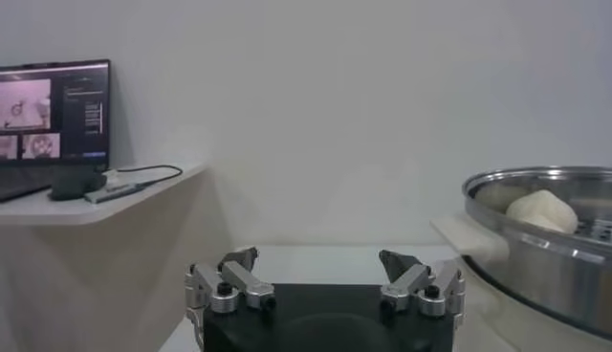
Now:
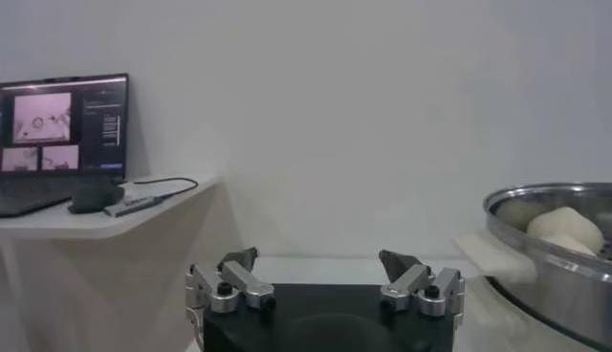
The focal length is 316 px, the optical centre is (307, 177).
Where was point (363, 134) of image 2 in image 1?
[349, 121]
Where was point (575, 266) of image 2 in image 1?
[547, 243]
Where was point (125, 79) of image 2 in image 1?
[107, 66]
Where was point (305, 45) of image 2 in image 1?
[290, 31]
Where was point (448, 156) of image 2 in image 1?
[433, 143]
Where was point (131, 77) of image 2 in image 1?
[113, 63]
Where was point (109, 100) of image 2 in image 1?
[91, 87]
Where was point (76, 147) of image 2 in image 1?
[57, 135]
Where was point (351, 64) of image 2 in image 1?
[337, 51]
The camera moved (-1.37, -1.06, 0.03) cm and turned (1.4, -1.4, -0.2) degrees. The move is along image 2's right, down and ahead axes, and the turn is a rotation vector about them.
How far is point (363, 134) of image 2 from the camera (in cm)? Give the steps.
Same point in image 1: (349, 121)
Lens distortion: small
Corrected for the turn = (349, 121) rotated by (-1.4, 1.4, 0.2) degrees = (357, 129)
Parallax in x = 357 − 363 = -6 px, too small to triangulate
Estimated depth ≈ 68.6 cm
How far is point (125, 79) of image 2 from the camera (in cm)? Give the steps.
Same point in image 1: (107, 66)
Lens distortion: small
Corrected for the turn = (107, 66) rotated by (-1.4, 1.4, 0.2) degrees = (120, 76)
Parallax in x = 120 − 125 = -5 px, too small to triangulate
Estimated depth ≈ 73.6 cm
